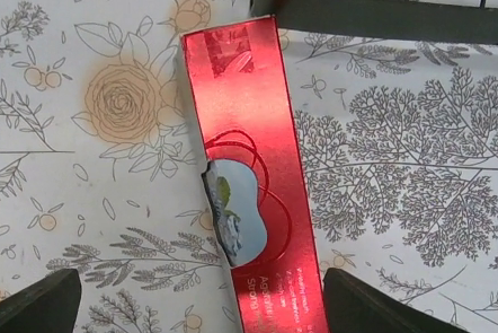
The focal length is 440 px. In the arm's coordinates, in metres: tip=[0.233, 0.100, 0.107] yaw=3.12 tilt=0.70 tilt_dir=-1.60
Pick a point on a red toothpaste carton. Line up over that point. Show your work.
Red toothpaste carton: pixel (234, 81)
Spot straight below the gripper: (201, 225)
Error right in the image ≈ 0.013 m
Error up in the image ≈ 0.070 m
Image right, in the arm's axes = (cos(yaw), sin(yaw)) = (cos(3.12), sin(3.12)) = (-1.000, 0.022)
Image up, in the arm's axes = (-sin(yaw), cos(yaw)) = (-0.022, -1.000)
Move = error right · image right + error up · image up = 0.013 · (-1.000, 0.022) + 0.070 · (-0.022, -1.000) = (-0.015, -0.070) m
Goal = tip + move = (0.233, 0.100) + (-0.015, -0.070) = (0.218, 0.030) m
Length of the move = √((-0.015)² + (-0.070)²) = 0.072 m
Already lined up (within 0.02 m)? 0.072 ≥ 0.02, so no
